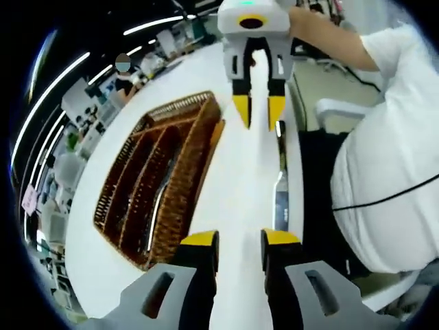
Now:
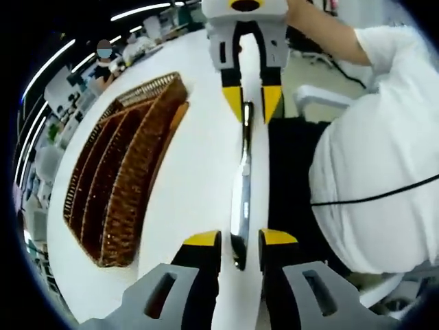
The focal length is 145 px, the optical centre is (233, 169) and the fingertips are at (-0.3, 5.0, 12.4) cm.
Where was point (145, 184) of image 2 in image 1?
[191, 195]
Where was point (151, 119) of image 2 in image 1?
[194, 136]
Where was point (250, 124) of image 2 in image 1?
[282, 141]
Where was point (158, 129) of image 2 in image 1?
[199, 145]
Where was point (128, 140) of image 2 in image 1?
[170, 155]
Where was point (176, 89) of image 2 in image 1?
[212, 107]
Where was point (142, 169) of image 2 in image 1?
[188, 181]
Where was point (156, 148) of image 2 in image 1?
[198, 162]
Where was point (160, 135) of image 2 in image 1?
[202, 150]
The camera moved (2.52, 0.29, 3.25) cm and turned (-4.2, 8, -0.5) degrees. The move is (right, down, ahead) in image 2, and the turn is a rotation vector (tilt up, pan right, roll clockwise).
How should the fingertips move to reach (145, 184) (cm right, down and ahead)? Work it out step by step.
Match in image 1: (191, 195)
Lens distortion: too large to triangulate
Depth by eye ≈ 16.7 cm
Right of the camera ≈ -11.9 cm
Down from the camera ≈ 2.0 cm
Offset = (right, down, depth) - fingertips = (-11.9, 2.0, 16.7) - (-0.3, 5.0, 12.4) = (-11.6, -3.0, 4.3) cm
Between the fingers? no
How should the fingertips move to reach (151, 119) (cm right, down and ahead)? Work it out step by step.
Match in image 1: (194, 136)
Lens distortion: too large to triangulate
Depth by eye ≈ 17.6 cm
Right of the camera ≈ -11.8 cm
Down from the camera ≈ -7.2 cm
Offset = (right, down, depth) - fingertips = (-11.8, -7.2, 17.6) - (-0.3, 5.0, 12.4) = (-11.5, -12.2, 5.2) cm
Between the fingers? no
